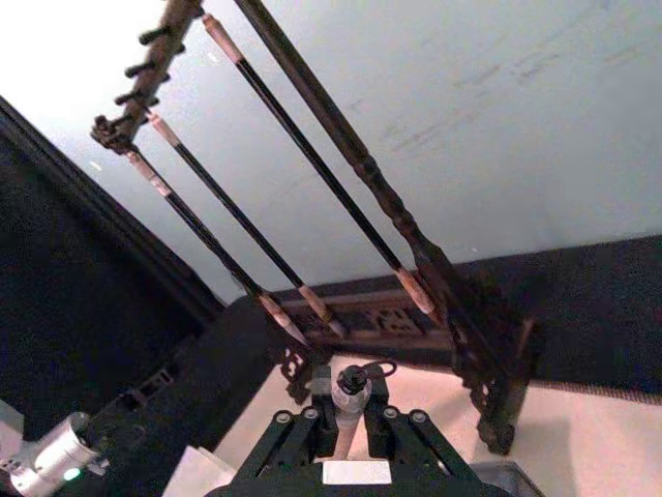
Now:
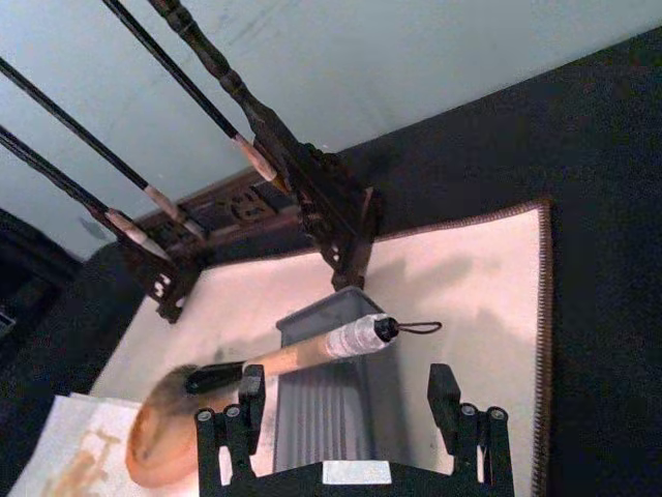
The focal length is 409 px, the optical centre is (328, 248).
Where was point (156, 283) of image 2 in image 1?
[290, 363]
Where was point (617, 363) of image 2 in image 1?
out of view
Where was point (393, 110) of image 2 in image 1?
[560, 227]
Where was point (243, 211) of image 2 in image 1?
[389, 324]
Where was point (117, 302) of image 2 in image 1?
[249, 361]
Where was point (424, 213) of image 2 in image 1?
[597, 367]
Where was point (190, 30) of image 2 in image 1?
[374, 177]
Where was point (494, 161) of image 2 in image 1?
out of view
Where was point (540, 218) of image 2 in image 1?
out of view
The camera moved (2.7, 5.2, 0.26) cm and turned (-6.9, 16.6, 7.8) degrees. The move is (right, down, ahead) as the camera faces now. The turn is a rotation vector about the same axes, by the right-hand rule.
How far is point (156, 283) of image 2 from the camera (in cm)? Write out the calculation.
Match in image 1: (290, 363)
Lens distortion: small
With the camera's turn undone = (290, 363) rotated by (6.9, -16.6, -7.8) degrees = (181, 329)
Disparity in y = 329 − 283 = 46 px
Pixels from centre = 329 − 248 = 81 px
Depth = (focal length × move down − pixels from centre × move ahead) ÷ disparity = (409 × 5.2 − 81 × 0.26) ÷ 46 = (2126.8 − 21.06) ÷ 46 = 2105.74 ÷ 46 = 45.8 cm
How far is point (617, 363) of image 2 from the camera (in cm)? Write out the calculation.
Match in image 1: out of view, so can't triangulate
Depth by eye ≈ 18.1 cm
